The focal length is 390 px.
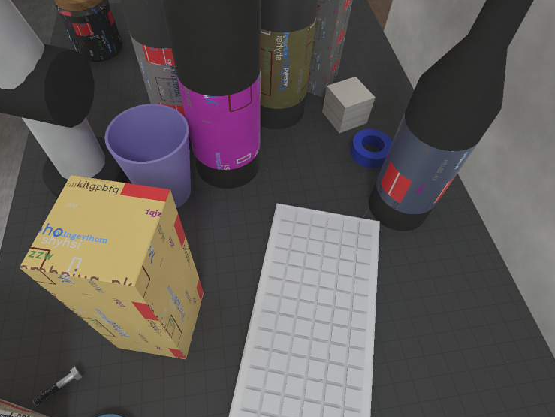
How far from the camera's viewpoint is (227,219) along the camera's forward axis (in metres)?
0.489

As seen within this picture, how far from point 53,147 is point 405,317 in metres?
0.427

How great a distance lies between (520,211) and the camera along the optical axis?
0.550 metres

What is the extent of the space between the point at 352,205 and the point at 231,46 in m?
0.256

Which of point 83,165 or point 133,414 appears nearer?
point 133,414

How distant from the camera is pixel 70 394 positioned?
0.374 metres

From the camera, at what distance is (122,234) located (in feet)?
0.816

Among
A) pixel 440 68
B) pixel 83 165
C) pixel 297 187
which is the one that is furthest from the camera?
pixel 297 187

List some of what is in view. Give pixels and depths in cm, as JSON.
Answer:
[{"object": "jar", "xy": [88, 21], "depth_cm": 58.5}, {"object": "cup", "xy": [151, 143], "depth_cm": 47.9}, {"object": "bolt", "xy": [59, 385], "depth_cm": 36.9}]

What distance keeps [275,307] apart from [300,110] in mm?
298

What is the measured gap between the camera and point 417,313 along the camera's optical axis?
43.3cm

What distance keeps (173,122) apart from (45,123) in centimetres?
12.9

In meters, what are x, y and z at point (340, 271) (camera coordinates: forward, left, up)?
(0.438, -0.071, -0.071)

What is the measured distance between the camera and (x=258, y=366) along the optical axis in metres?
0.379

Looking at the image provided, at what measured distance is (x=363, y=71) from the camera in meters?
0.660

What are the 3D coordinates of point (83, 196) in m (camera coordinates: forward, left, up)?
(0.264, 0.132, 0.008)

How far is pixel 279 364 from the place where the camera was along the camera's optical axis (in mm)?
381

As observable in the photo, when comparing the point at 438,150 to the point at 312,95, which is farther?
the point at 312,95
